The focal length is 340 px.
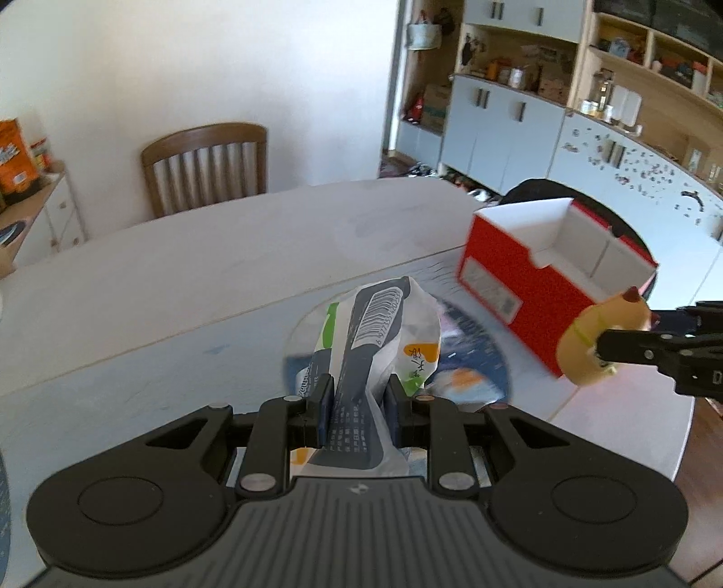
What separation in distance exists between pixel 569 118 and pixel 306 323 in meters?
2.110

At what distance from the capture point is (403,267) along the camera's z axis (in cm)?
47.5

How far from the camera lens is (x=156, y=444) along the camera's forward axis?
70 millimetres

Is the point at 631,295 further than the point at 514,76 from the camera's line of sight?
No

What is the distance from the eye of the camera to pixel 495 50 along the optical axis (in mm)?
1995

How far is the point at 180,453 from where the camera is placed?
6.4 cm

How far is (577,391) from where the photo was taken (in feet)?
1.088

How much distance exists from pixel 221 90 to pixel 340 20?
20.04 inches

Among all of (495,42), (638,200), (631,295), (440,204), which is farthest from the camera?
(495,42)

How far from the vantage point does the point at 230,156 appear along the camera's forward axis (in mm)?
1059

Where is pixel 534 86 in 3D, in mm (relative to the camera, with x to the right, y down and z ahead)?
(1255, -1543, 1818)

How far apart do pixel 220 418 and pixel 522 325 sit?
0.383 m

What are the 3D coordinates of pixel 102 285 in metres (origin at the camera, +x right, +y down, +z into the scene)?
(-0.371, -0.026, 0.390)

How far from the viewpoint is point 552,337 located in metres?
0.345

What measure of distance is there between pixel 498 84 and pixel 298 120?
1626 millimetres

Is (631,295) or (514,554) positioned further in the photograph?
(631,295)

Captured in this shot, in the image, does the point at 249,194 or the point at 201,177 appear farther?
the point at 249,194

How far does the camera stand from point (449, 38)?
7.182 ft

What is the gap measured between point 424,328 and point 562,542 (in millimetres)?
116

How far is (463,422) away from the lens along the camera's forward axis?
0.089m

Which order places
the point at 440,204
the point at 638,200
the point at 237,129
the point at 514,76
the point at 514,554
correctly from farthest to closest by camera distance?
the point at 514,76 > the point at 638,200 > the point at 237,129 > the point at 440,204 > the point at 514,554

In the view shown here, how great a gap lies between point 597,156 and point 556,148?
292 mm

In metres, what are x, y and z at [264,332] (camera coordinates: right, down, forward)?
(-0.104, 0.032, 0.363)
